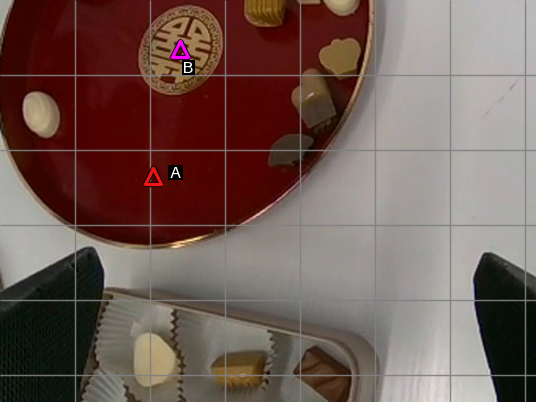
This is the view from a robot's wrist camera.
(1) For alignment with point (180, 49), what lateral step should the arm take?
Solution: 8.5 centimetres to the left.
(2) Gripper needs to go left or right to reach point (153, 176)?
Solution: Left.
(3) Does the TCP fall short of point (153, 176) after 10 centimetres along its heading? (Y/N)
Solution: Y.
